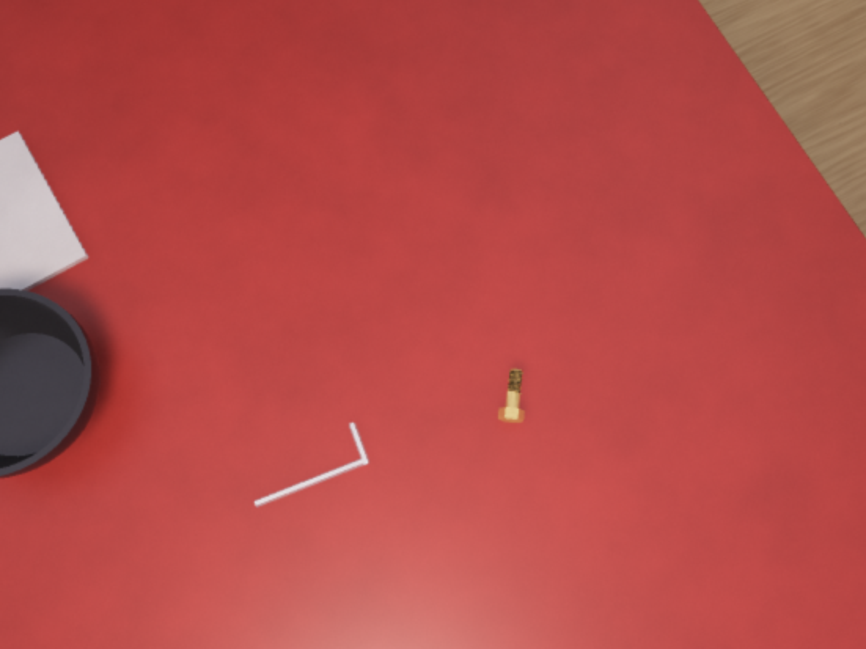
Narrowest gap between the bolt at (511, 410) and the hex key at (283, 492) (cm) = 7.4 cm
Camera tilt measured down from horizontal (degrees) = 73°
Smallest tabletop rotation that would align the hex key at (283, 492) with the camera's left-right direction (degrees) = 21°
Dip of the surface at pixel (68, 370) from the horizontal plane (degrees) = 0°
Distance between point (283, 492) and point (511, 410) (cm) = 13.1 cm
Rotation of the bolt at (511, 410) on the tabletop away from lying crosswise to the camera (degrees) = 82°
